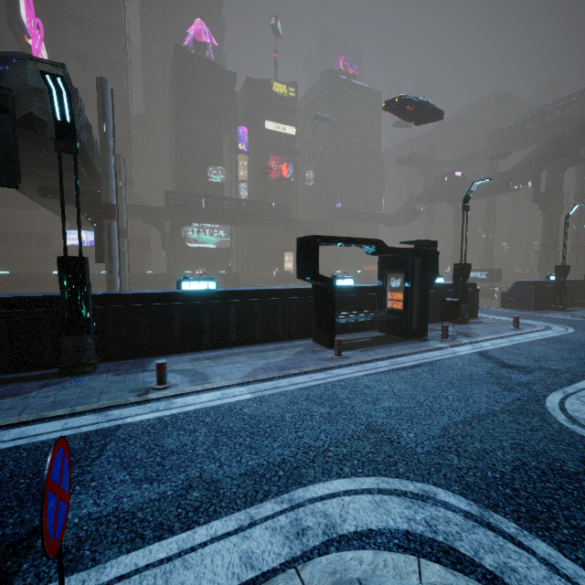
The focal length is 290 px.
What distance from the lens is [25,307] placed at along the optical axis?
25.5ft

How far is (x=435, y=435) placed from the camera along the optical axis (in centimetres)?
484

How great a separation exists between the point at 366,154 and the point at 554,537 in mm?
84043

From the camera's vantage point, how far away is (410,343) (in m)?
10.9

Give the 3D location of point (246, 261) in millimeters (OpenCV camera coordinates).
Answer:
(-11136, -7387, 70562)

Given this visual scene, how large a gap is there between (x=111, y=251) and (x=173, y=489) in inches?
789

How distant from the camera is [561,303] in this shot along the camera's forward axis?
756 inches

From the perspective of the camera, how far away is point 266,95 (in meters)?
64.2

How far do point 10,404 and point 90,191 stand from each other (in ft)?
60.5

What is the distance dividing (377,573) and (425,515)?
98 cm

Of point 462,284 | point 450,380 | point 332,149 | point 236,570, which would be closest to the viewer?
point 236,570

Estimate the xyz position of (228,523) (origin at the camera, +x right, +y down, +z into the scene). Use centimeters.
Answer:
(-69, 250, 316)

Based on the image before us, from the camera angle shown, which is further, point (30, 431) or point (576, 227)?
point (576, 227)

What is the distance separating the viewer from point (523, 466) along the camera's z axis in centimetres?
408

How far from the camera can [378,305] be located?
41.2 ft

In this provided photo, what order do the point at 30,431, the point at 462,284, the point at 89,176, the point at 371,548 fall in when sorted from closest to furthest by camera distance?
the point at 371,548
the point at 30,431
the point at 462,284
the point at 89,176

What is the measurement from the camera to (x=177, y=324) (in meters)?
9.37

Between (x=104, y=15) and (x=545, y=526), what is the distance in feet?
269

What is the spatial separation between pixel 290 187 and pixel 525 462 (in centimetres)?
7052

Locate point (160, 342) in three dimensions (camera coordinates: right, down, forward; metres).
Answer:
(-4.14, 1.56, 9.17)

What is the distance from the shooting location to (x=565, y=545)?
2.92m

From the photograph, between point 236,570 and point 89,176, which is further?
point 89,176

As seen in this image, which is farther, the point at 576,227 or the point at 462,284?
the point at 576,227
